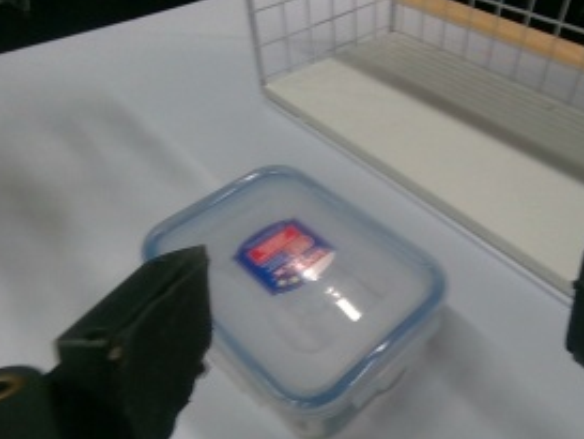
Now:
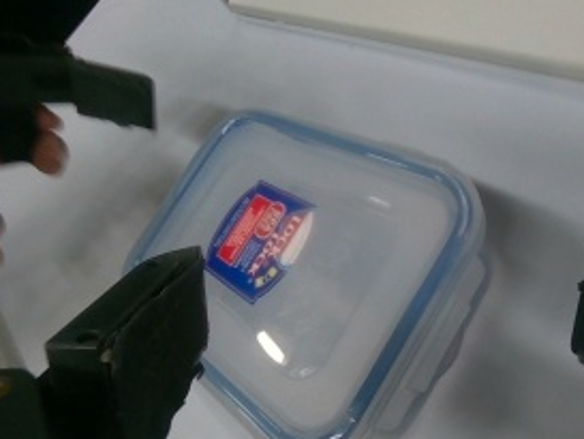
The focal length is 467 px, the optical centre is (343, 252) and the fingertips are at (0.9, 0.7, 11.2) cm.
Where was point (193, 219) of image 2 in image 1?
[224, 225]
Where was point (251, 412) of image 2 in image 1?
[255, 369]
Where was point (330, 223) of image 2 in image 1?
[345, 264]
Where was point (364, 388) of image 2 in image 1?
[350, 372]
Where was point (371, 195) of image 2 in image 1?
[376, 257]
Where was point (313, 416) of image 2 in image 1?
[306, 381]
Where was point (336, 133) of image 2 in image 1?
[358, 211]
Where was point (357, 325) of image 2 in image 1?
[351, 331]
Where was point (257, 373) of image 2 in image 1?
[267, 342]
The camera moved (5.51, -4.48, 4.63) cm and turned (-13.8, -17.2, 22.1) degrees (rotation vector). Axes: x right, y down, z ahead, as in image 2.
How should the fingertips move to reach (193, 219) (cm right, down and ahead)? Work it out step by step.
Same point in image 1: (224, 225)
Lens distortion: small
Corrected for the turn = (224, 225) rotated by (13.8, 17.2, -22.1) degrees = (339, 134)
Parallax in x = 339 − 193 = 146 px
Pixels from centre = 339 − 343 = -4 px
Depth = (focal length × move right − pixels from centre × move ahead) ÷ parallax = (467 × 5.51 − (-4) × 4.63) ÷ 146 = (2573.17 − (-18.52)) ÷ 146 = 2591.69 ÷ 146 = 17.8 cm
Right of the camera = (x − centre x) × depth ÷ focal length = (193 − 343) × 17.8 ÷ 467 = -5.7 cm
Down from the camera = (y − centre y) × depth ÷ focal length = (219 − 252) × 17.8 ÷ 467 = -1.3 cm
Offset = (right, down, depth) − fingertips = (-5.7, -1.3, 17.8) − (0.9, 0.7, 11.2) = (-6.6, -2.0, 6.6) cm
Would the fingertips close on that exact spot? no
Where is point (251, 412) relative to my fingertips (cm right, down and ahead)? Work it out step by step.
Same point in image 1: (255, 369)
Lens distortion: small
Corrected for the turn = (255, 369) rotated by (13.8, 17.2, -22.1) degrees = (422, 253)
Parallax in x = 422 − 251 = 171 px
Pixels from centre = 422 − 343 = 79 px
Depth = (focal length × move right − pixels from centre × move ahead) ÷ parallax = (467 × 5.51 − 79 × 4.63) ÷ 171 = (2573.17 − 365.77) ÷ 171 = 2207.4 ÷ 171 = 12.9 cm
Right of the camera = (x − centre x) × depth ÷ focal length = (251 − 343) × 12.9 ÷ 467 = -2.5 cm
Down from the camera = (y − centre y) × depth ÷ focal length = (412 − 252) × 12.9 ÷ 467 = 4.4 cm
Offset = (right, down, depth) − fingertips = (-2.5, 4.4, 12.9) − (0.9, 0.7, 11.2) = (-3.4, 3.7, 1.7) cm
Would the fingertips close on that exact spot? no
